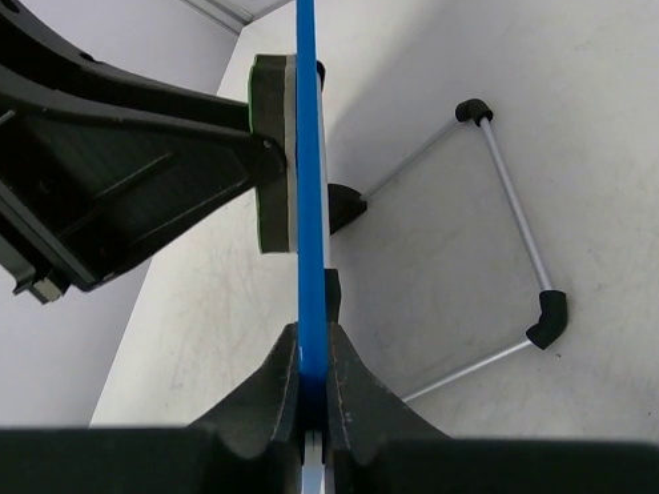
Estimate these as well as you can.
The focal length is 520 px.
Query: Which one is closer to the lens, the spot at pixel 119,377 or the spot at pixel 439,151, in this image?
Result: The closer one is the spot at pixel 439,151.
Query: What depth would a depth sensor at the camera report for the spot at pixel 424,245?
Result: The spot at pixel 424,245 sits about 0.309 m away.
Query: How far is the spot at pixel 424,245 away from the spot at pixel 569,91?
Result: Close to 0.109 m.
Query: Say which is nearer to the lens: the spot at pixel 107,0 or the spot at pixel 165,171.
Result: The spot at pixel 165,171 is closer to the camera.
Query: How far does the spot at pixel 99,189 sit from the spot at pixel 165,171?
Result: It comes to 0.024 m.
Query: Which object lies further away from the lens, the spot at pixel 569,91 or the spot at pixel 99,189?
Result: The spot at pixel 569,91 is the more distant one.
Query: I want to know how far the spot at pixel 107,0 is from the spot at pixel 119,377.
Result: roughly 0.514 m
